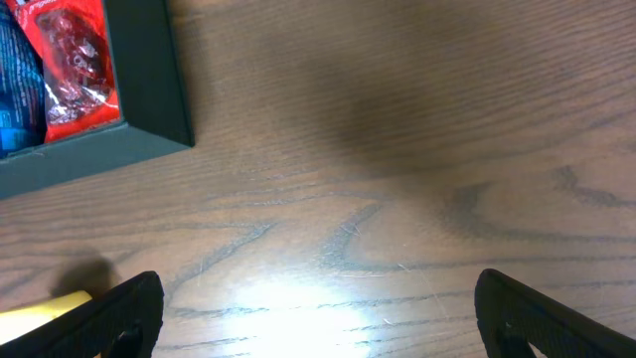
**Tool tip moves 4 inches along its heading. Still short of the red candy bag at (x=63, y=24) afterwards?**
yes

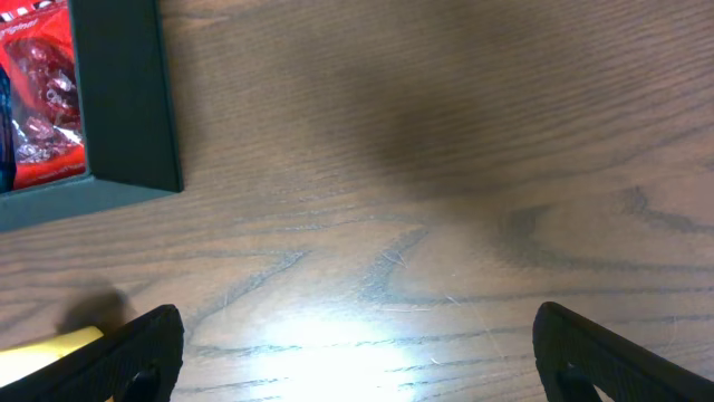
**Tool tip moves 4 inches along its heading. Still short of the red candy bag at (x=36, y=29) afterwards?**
yes

